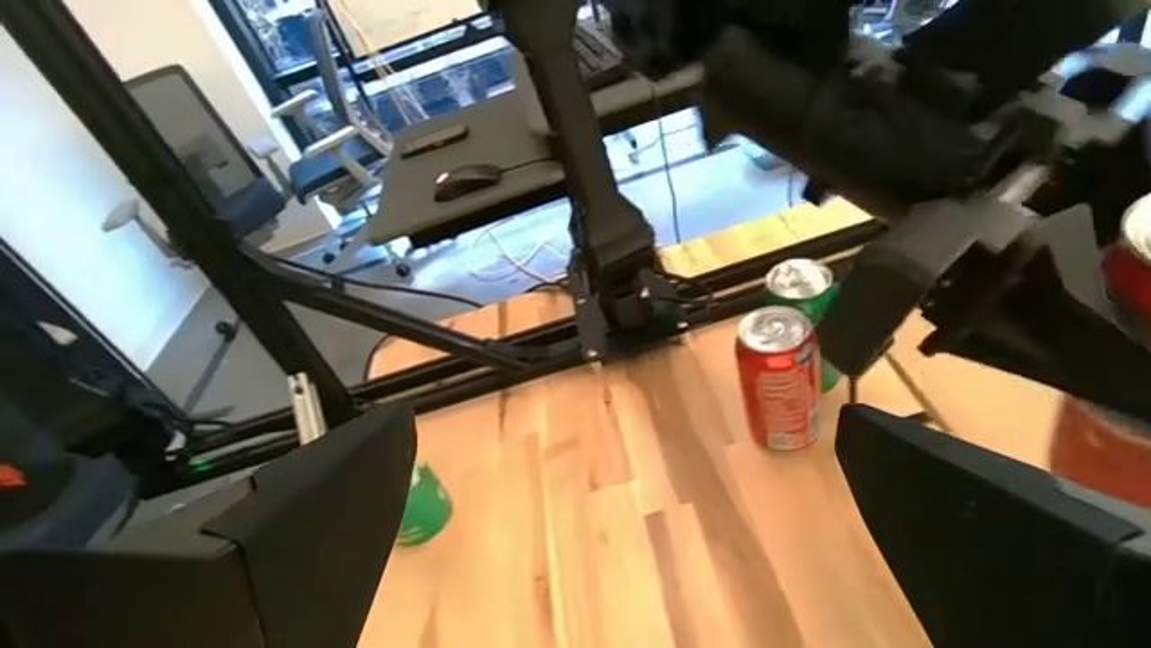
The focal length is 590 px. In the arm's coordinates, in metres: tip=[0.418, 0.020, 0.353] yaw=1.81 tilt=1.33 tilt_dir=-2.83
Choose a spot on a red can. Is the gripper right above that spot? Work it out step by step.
Red can: at (777, 348)
Spot straight below the gripper: below the picture
Error right in the picture ≈ 0.076 m
Error up in the picture ≈ 0.280 m
Picture right, in the arm's axes = (cos(yaw), sin(yaw)) = (cos(1.81), sin(1.81)) = (-0.237, 0.972)
Picture up, in the arm's axes = (-sin(yaw), cos(yaw)) = (-0.972, -0.237)
Move = error right * picture right + error up * picture up = 0.076 * (-0.237, 0.972) + 0.280 * (-0.972, -0.237) = (-0.290, 0.008) m
New position = tip + move = (0.418, 0.020) + (-0.290, 0.008) = (0.128, 0.028) m
Distance to move = sqrt((-0.290)^2 + 0.008^2) = 0.290 m
Lined up (within 0.02 m)? 0.290 >= 0.02, so no
